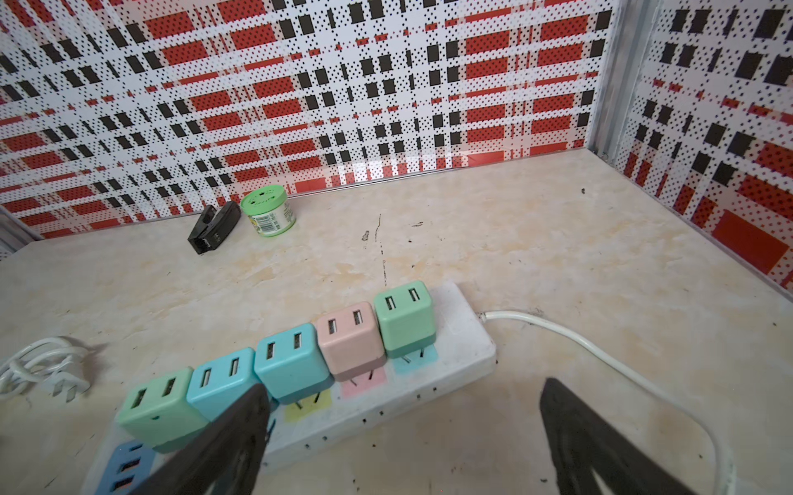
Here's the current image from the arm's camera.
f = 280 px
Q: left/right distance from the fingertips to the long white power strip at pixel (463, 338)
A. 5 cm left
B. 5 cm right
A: B
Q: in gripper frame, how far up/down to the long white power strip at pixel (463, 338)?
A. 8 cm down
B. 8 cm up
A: A
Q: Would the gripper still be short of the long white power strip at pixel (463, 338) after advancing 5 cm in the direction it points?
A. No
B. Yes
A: B
